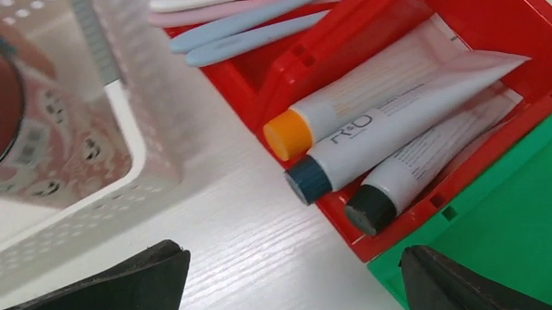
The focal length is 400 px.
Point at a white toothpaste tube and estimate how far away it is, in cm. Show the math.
Pixel: (389, 126)
Edge pixels: (392, 98), (417, 135)
Size in pixels = √((417 − 392)² + (135 − 98)²) = 45 px
Actual size ≈ 2.8 cm
Distance = focal length × actual size / size in pixels = 400 × 2.8 / 45 = 24.9 cm
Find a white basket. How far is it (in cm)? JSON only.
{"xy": [47, 6], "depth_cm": 34.0}
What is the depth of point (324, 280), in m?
0.307
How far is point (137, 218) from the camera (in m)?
0.330
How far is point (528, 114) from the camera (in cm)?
22.3
